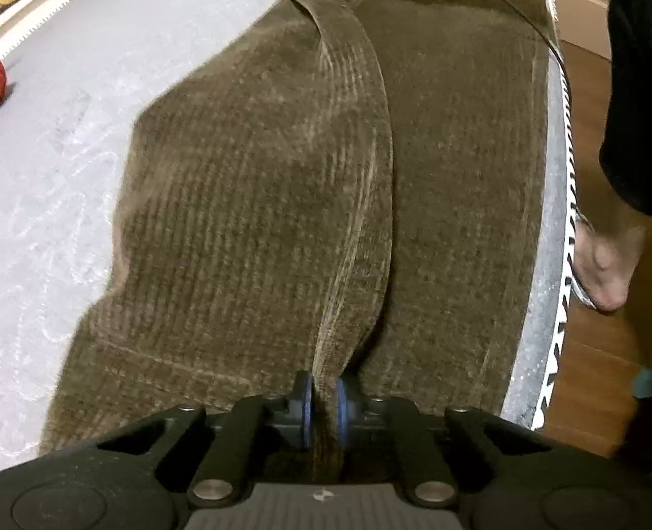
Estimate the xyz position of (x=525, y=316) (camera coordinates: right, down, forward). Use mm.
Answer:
(104, 26, 177)

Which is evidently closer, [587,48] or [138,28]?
[138,28]

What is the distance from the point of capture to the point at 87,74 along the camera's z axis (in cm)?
45.4

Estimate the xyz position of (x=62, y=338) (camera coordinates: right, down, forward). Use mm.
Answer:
(-198, 52, 232)

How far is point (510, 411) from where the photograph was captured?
156 millimetres

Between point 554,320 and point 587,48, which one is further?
point 587,48

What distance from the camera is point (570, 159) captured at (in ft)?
0.751

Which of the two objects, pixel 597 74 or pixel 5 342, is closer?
pixel 5 342

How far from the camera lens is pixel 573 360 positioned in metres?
0.502

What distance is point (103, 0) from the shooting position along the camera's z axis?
29.12 inches

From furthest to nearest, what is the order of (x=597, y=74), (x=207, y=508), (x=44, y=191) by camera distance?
(x=597, y=74) > (x=44, y=191) > (x=207, y=508)

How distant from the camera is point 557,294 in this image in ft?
0.606

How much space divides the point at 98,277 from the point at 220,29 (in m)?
0.374

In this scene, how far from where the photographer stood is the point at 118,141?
336mm

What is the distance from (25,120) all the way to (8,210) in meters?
0.235

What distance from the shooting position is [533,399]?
0.525 ft

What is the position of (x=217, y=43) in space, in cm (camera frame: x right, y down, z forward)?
(-13.5, -27.9, 40.5)

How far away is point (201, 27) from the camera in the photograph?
0.444 metres

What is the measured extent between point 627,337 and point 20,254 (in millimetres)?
864

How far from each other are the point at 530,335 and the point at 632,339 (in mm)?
543

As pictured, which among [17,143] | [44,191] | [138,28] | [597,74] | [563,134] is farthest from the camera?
[597,74]

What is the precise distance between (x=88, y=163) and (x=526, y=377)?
41.3 centimetres

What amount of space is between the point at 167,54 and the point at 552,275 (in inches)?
19.58
